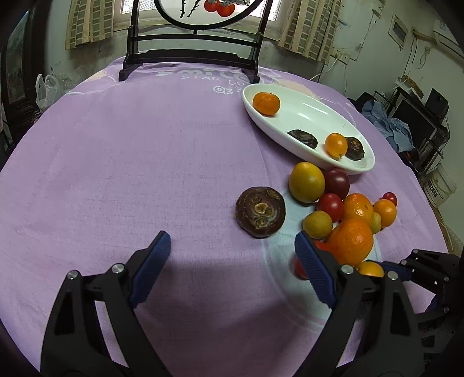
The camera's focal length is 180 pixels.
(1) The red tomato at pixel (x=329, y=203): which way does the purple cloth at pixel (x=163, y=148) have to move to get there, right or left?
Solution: Right
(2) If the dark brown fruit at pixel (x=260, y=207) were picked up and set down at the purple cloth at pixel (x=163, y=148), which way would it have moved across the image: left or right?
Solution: Left
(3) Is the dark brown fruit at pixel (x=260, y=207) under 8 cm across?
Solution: Yep
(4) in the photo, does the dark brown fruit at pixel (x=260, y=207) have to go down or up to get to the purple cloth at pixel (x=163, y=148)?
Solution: Up
